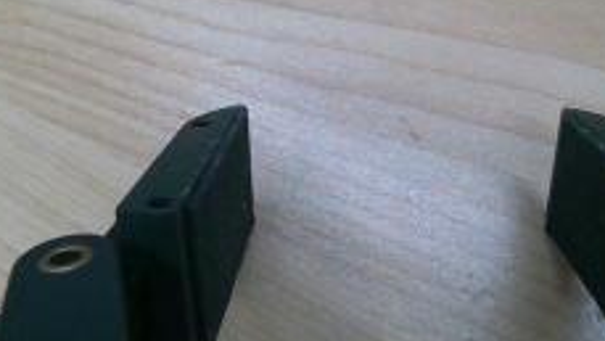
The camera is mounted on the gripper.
depth at the point at x=284, y=310: 10.2 cm
depth reading for the point at x=70, y=173: 11.7 cm
3D dist the point at x=70, y=173 to the point at x=426, y=130: 7.1 cm
the point at x=91, y=138 camera range: 12.0 cm
distance from camera to the point at x=527, y=96: 11.7 cm
farther of the point at x=196, y=75 and the point at x=534, y=252: The point at x=196, y=75
real distance the point at x=196, y=75 to the point at x=284, y=310: 5.4 cm
